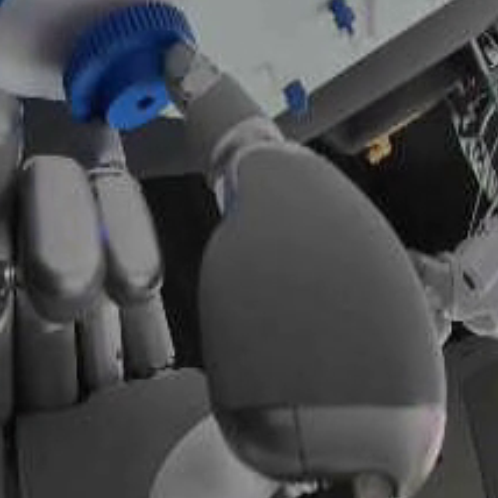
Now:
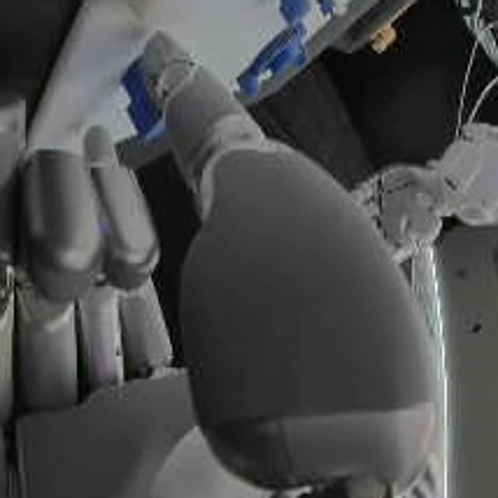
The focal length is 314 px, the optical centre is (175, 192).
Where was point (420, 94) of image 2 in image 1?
[405, 215]
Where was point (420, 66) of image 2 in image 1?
[409, 188]
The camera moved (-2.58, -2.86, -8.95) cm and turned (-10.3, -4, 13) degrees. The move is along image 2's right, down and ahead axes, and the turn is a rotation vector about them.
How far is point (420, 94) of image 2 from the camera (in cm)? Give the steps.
Match in image 1: (405, 215)
Lens distortion: too large to triangulate
Estimated depth ≈ 241.7 cm
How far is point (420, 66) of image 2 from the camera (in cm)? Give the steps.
Match in image 1: (409, 188)
Lens distortion: too large to triangulate
Estimated depth ≈ 233.9 cm
